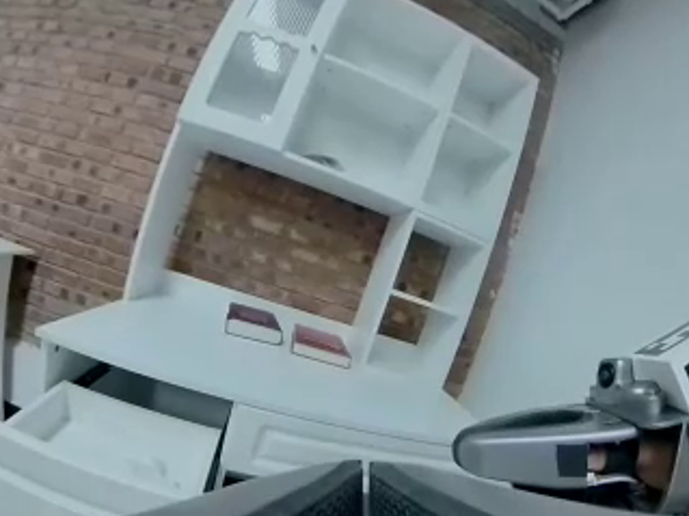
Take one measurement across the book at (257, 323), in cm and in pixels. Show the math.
Actual size ≈ 15.0 cm
Opposite edges: (228, 317), (280, 329)
Apparent size = √((280 - 228)² + (329 - 317)²) = 53 px
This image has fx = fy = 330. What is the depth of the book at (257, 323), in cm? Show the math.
Distance = focal length × actual size / apparent size = 330 × 15.0 / 53 = 93.4 cm
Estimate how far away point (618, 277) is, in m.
0.909
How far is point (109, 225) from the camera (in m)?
1.004
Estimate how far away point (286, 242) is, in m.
1.168
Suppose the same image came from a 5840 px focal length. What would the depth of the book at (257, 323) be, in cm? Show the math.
Distance = focal length × actual size / apparent size = 5840 × 15.0 / 53 = 1652.8 cm
